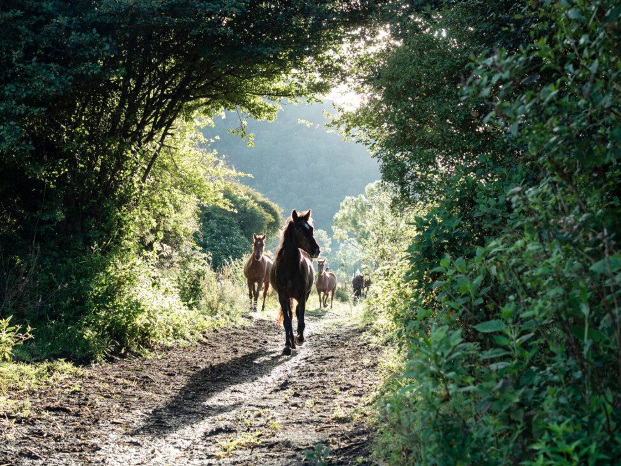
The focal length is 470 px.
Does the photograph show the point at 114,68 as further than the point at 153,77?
No

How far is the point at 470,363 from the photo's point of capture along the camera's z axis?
115 inches

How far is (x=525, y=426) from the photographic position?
2.31m

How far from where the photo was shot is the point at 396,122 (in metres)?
8.83

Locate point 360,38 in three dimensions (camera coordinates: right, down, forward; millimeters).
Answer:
(1143, -4426, 10787)

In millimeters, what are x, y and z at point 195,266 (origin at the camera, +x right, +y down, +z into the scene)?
(-3153, 925, 12950)

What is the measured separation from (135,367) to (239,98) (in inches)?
300

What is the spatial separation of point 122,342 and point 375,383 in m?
4.37

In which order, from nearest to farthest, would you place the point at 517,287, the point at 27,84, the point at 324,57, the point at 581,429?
the point at 581,429 → the point at 517,287 → the point at 27,84 → the point at 324,57

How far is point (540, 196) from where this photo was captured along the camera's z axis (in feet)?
8.37

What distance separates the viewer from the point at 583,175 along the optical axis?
2.58m

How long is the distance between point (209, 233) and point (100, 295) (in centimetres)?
2125

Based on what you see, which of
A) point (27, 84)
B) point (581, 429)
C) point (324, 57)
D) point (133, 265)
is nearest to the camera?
point (581, 429)

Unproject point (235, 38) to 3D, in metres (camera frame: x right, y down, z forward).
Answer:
(-1.49, -3.87, 9.42)

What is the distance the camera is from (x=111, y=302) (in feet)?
27.6

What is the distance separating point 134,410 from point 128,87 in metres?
7.47

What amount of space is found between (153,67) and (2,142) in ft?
13.3

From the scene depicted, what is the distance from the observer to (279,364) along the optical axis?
845cm

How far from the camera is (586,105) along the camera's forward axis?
222 centimetres

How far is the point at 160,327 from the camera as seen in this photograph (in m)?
8.86

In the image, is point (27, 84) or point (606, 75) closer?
point (606, 75)

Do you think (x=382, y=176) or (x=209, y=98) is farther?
(x=209, y=98)

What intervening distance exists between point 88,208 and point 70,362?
14.3ft
